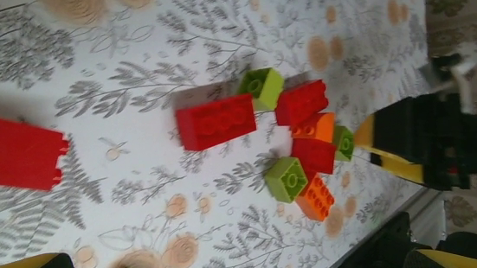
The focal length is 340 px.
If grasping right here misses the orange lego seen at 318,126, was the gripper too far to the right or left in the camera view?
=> left
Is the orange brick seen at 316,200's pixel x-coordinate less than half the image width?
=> no
